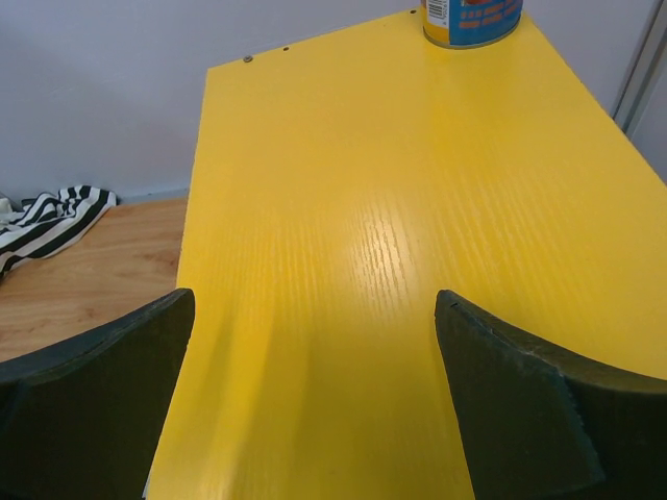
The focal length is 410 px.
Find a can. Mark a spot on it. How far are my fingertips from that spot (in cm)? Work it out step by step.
Where the fingertips would meet: pixel (312, 300), depth ≈ 14.9 cm
Can: pixel (454, 23), depth ≈ 25.4 cm
Ahead = object depth - fingertip depth = 25.4 - 14.9 = 10.5 cm
Right of the fingertips ≈ 8.5 cm
Down from the fingertips ≈ -16.1 cm
Distance = sqrt(ahead^2 + right^2 + down^2) = sqrt(10.5^2 + 8.5^2 + (-16.1)^2) = 21.0 cm
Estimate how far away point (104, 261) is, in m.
0.742
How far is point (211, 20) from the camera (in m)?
0.540
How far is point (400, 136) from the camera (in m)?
0.235
